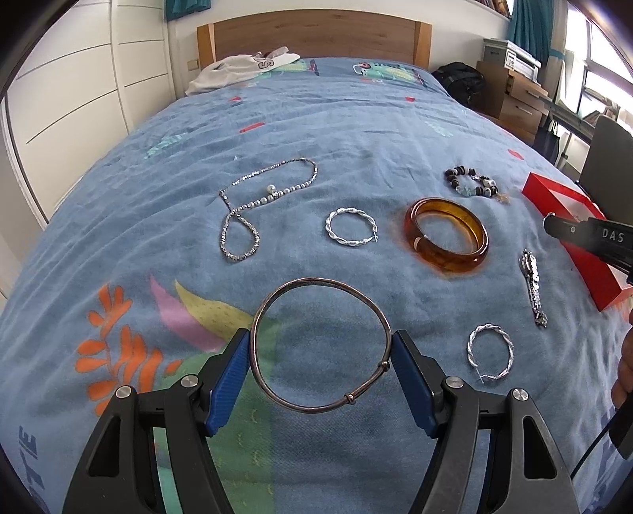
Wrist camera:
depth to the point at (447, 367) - 120 millimetres
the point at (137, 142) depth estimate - 402 millimetres
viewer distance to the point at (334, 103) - 450 millimetres
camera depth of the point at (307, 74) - 886 millimetres
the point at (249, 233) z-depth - 179 millimetres
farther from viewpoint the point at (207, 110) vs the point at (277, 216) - The point at (207, 110)
